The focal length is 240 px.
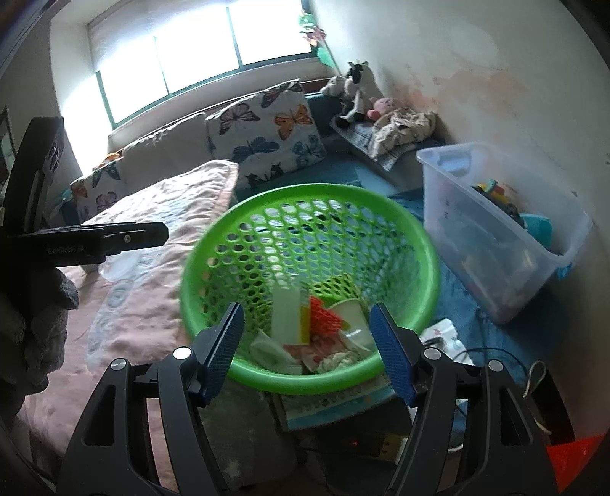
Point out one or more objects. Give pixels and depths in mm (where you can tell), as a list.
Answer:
- clear bin (496,229)
- pale carton (285,317): 358 mm
- paper cup (352,310): 382 mm
- green basket (310,274): 424 mm

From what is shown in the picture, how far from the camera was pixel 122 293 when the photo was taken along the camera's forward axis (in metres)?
0.248

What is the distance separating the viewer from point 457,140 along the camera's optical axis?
67.7 centimetres

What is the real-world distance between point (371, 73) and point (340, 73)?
48.3cm

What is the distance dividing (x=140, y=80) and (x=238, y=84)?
3.340 ft

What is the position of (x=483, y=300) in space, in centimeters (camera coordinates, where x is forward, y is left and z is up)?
(41.2, -40.2, -12.3)

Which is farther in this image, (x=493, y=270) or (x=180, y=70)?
(x=180, y=70)

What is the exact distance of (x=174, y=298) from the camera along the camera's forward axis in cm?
22.1

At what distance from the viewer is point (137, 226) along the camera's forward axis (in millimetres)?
136

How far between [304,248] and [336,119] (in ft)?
3.453

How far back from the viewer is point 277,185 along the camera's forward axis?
1.095 m

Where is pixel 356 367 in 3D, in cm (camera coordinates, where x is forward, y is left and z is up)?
(14.7, -3.5, -8.5)

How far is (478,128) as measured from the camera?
0.550 metres

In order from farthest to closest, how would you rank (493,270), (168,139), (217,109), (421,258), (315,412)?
(217,109)
(168,139)
(493,270)
(315,412)
(421,258)

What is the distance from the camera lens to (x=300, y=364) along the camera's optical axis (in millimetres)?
334

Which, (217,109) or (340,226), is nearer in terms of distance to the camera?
(340,226)

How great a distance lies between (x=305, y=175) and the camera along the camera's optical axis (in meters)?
1.111

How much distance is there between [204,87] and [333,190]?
1.904 meters
